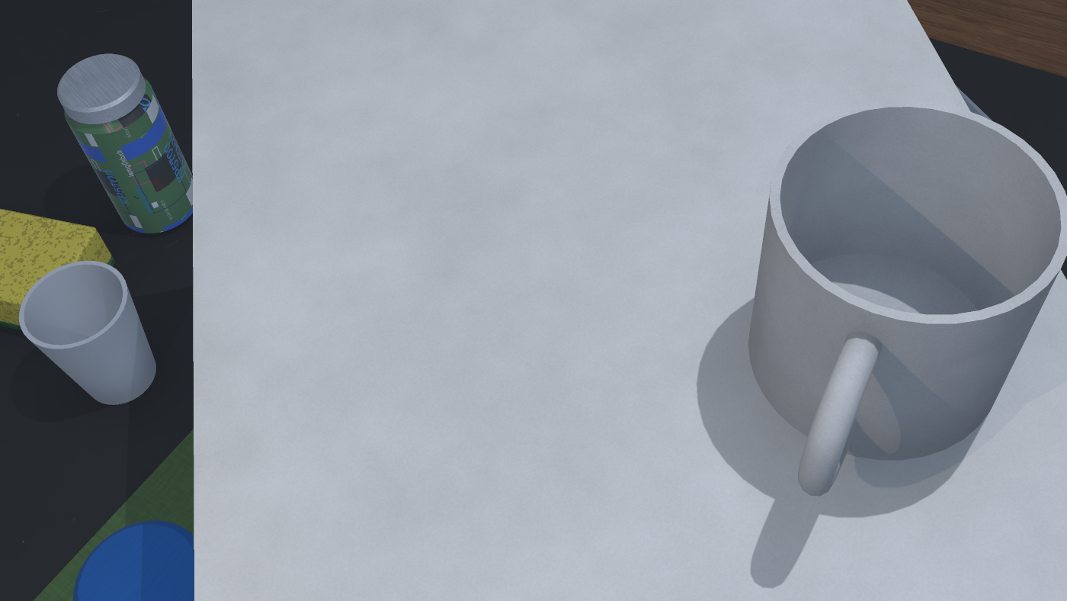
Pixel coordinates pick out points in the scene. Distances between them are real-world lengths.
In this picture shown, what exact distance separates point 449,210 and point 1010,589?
0.235 meters

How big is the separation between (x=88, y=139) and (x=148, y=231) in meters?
0.097

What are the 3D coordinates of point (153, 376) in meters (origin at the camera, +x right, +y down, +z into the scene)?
(-0.258, 0.051, 0.781)

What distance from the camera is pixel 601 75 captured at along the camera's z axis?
0.481 metres

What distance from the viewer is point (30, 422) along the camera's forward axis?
76.9 cm

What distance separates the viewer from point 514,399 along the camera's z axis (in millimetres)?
392

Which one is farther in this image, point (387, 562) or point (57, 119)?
point (57, 119)

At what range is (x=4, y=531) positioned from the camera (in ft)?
2.372

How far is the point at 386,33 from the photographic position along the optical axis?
19.91 inches

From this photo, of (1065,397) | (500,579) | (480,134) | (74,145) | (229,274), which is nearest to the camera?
(500,579)

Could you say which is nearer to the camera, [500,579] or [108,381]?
[500,579]

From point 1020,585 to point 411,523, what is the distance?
0.186m

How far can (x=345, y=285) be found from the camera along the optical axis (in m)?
0.426

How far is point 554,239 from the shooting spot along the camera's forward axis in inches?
17.00

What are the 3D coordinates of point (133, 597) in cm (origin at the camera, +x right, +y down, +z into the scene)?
(-19.4, 14.4, 55.9)

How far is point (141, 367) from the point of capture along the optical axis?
75.9 cm

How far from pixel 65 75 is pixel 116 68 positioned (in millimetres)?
34
